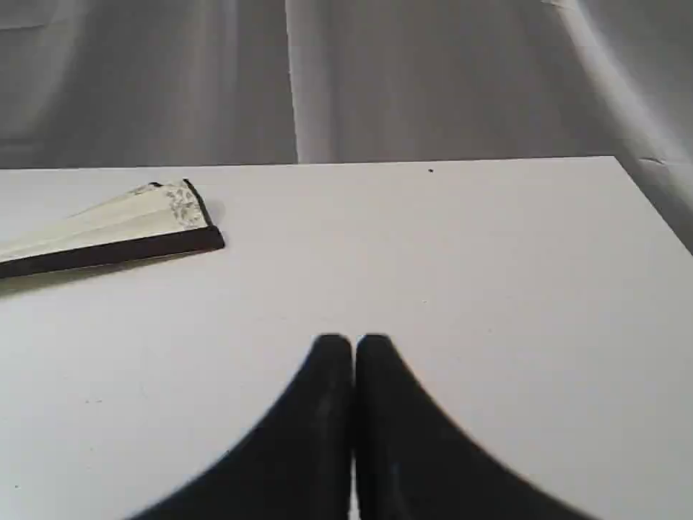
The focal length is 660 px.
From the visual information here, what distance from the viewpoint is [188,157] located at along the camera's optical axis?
1.52 m

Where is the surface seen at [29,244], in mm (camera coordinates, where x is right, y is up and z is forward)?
(-262, 13, 545)

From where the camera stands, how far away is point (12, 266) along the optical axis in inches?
20.05

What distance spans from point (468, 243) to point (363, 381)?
442 millimetres

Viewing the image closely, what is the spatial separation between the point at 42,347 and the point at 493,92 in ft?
3.87

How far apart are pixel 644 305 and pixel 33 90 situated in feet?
4.77

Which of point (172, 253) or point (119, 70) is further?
point (119, 70)

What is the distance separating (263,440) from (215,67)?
1442 millimetres

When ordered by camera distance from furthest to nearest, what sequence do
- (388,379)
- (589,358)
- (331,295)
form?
(331,295) → (589,358) → (388,379)

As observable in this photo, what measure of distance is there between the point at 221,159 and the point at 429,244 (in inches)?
42.13

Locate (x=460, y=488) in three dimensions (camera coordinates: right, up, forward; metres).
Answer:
(0.011, -0.023, 0.068)

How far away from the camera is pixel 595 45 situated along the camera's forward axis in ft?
4.47

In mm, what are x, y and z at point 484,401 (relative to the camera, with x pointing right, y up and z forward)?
(79, -81, 382)

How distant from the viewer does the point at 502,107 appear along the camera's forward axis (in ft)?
4.69

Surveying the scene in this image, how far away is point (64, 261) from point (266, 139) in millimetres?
1003

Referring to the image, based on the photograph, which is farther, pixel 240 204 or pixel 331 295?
pixel 240 204

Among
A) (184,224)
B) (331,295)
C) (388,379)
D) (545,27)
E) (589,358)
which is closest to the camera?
(388,379)

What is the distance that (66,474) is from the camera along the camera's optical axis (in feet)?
1.17

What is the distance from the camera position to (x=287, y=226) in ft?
1.87

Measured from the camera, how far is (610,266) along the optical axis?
493 mm

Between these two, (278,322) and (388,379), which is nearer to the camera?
(388,379)

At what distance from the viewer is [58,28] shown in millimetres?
1422

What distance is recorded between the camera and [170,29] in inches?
54.99
